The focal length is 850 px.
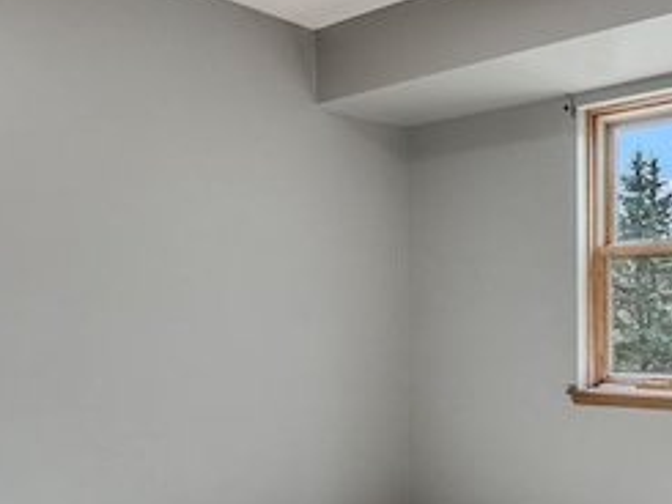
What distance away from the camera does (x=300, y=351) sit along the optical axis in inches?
147

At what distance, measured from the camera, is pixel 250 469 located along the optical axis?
11.5ft

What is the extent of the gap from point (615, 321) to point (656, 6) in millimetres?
1399

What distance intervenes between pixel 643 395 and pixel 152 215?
2010 millimetres

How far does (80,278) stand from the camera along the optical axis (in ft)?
10.1

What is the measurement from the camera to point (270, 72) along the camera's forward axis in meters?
3.69

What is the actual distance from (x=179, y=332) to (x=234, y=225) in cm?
50

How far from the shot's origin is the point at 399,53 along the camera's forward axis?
3455 mm

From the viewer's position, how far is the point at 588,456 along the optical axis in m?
3.42

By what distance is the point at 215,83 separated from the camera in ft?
11.5

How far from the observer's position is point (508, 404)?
3729 millimetres

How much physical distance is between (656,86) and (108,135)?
209cm

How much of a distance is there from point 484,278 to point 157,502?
5.54 ft

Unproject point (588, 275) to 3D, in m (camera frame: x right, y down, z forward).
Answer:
(1.09, 0.10, 3.54)

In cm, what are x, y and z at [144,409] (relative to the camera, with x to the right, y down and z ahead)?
(-68, 58, 320)

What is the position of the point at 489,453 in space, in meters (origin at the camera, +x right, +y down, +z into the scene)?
(0.71, 0.93, 3.79)

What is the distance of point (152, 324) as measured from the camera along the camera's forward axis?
3.25 metres

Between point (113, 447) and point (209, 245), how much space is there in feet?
2.77
